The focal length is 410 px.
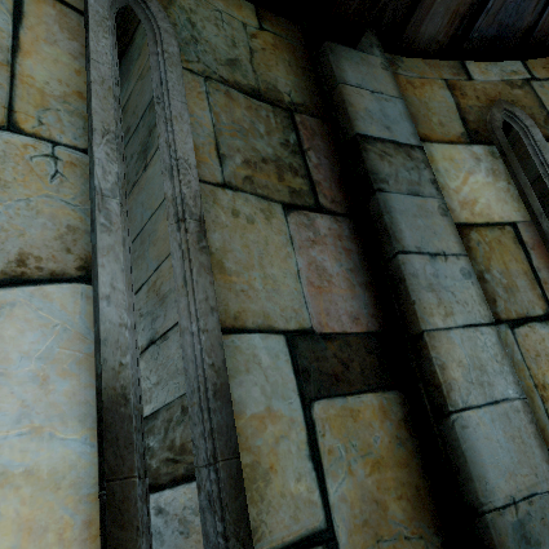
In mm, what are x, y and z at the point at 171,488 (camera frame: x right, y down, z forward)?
(-299, 634, 1204)

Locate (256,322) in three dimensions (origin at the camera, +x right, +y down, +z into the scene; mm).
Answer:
(-58, 176, 1474)

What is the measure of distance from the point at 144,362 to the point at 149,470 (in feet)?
1.18

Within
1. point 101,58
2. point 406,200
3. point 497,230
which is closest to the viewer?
point 101,58

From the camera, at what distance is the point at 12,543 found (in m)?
0.82

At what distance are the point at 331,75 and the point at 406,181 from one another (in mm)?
792

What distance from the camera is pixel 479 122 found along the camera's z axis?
2870 millimetres

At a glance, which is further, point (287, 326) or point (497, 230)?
point (497, 230)

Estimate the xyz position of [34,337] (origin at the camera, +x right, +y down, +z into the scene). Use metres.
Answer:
(-0.57, 0.16, 1.03)

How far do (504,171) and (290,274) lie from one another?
190 cm

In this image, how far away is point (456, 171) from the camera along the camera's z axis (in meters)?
2.59

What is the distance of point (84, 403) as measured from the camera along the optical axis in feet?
3.38

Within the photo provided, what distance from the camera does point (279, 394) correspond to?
1377 millimetres

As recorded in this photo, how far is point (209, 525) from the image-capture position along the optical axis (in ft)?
3.48

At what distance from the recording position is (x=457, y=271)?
1.97 metres

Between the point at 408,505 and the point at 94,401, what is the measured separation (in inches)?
44.4

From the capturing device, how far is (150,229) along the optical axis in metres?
1.59

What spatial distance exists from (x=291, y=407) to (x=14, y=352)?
0.80 metres

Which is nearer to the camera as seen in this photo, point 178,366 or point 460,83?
point 178,366

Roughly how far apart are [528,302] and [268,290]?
5.18 feet

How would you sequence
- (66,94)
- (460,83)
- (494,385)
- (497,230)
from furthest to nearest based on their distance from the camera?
(460,83)
(497,230)
(494,385)
(66,94)

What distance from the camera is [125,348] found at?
1116 millimetres

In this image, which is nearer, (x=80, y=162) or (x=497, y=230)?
(x=80, y=162)
